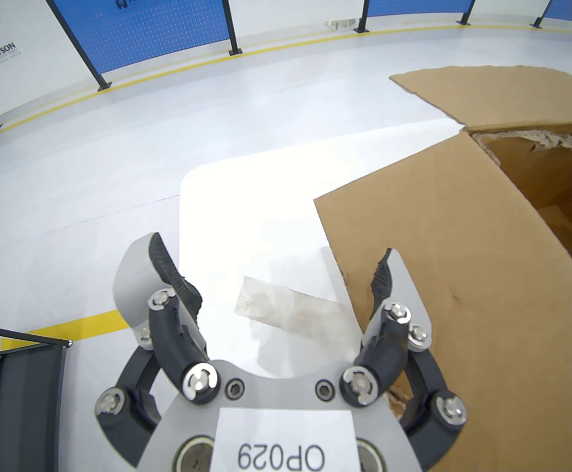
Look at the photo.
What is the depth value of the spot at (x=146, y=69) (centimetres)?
210.2
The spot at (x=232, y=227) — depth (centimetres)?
31.4
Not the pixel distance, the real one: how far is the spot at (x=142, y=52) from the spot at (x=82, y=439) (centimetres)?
296.7
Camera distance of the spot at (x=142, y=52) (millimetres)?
1963
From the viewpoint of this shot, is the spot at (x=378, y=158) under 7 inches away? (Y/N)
N
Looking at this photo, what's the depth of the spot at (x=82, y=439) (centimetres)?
69.0
